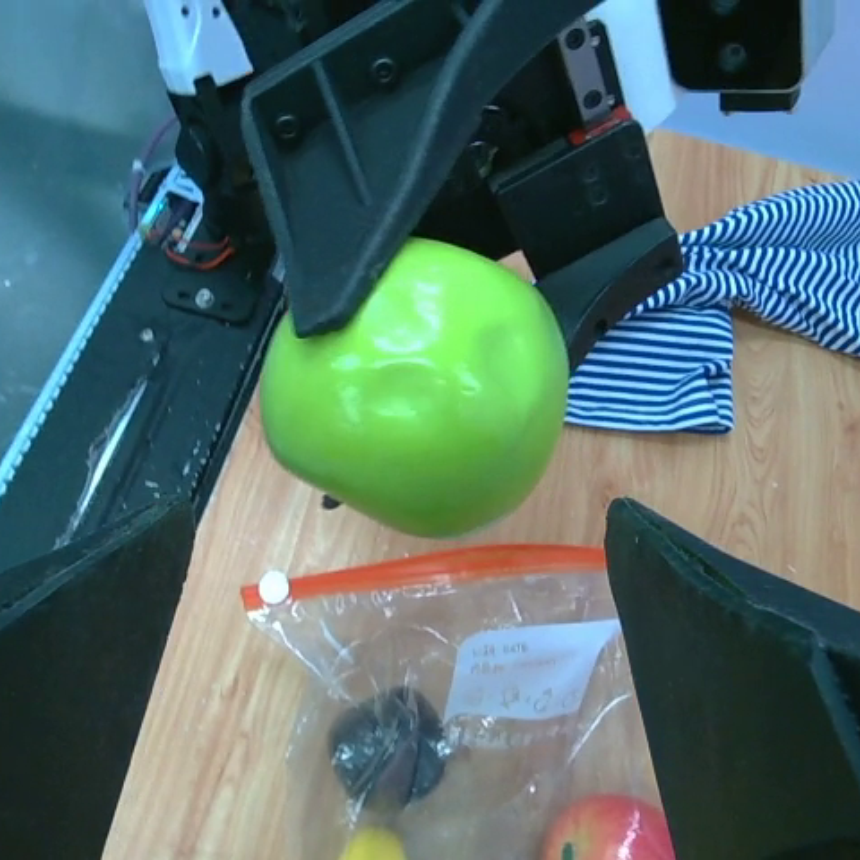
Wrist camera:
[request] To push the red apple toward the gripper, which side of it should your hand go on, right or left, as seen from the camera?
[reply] Right.
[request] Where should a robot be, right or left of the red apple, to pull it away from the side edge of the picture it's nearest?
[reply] Left.
